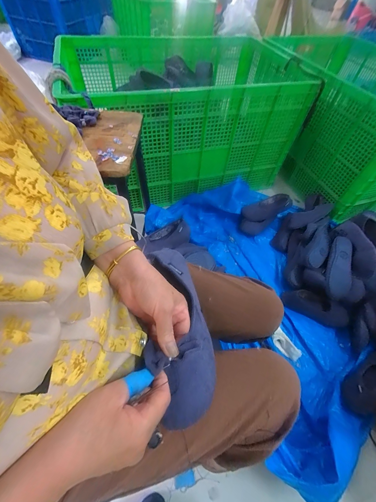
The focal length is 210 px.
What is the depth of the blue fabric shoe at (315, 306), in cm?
84.9
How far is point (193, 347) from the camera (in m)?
0.283
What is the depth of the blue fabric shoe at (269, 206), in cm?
106.0
